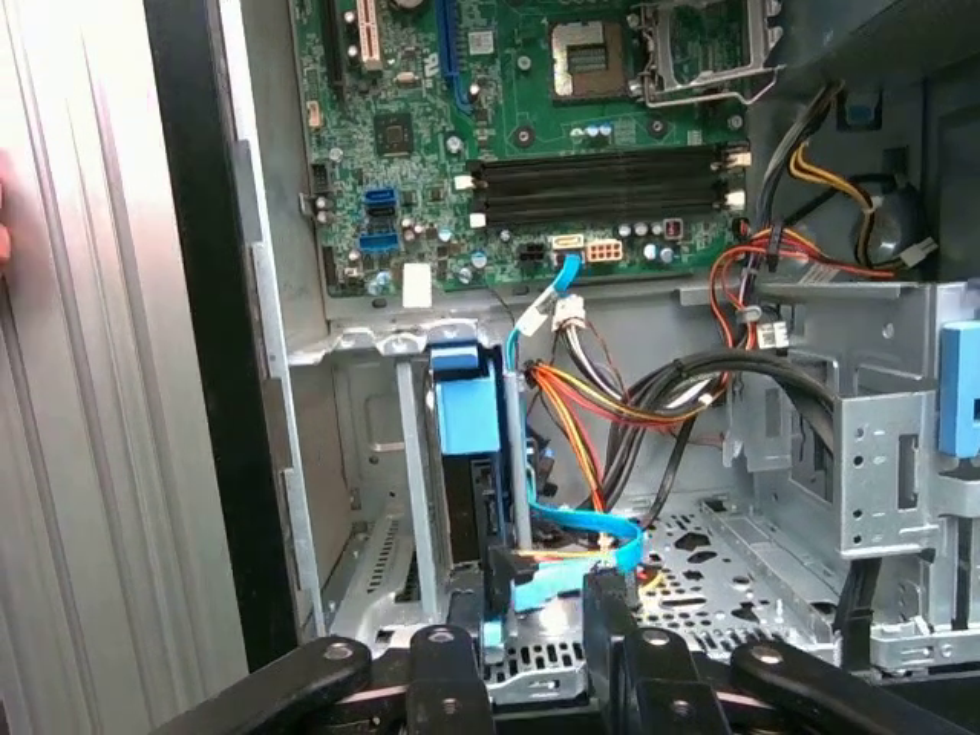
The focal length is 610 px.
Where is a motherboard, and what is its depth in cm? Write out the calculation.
Position in the image: (487, 138)
Edges: (308, 148), (743, 143)
Size in pixels = √((743 - 308)² + (148 - 143)²) = 435 px
Actual size ≈ 24.6 cm
Depth = focal length · actual size / size in pixels = 610 · 24.6 / 435 = 34.5 cm
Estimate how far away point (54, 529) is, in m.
0.392
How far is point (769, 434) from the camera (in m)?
0.329
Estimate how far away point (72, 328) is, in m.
0.373
